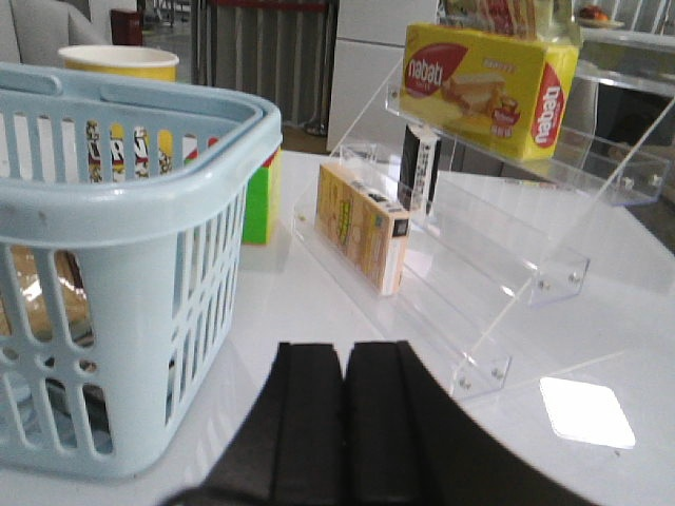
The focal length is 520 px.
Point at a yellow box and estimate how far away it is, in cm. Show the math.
Pixel: (496, 90)
Endpoints: (477, 142), (493, 35)
Size in the image = √((493 − 477)² + (142 − 35)²) = 108 px
Physical size ≈ 9.2 cm
Depth = focal length × physical size / size in the image = 520 × 9.2 / 108 = 44.3 cm
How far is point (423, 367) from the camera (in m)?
0.10
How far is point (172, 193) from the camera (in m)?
0.21
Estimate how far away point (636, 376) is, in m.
0.43
